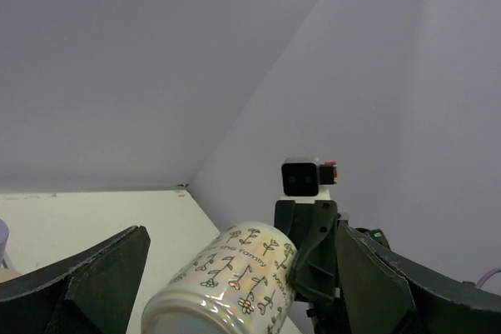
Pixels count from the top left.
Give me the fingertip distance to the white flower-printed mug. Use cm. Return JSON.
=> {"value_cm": 6.3}
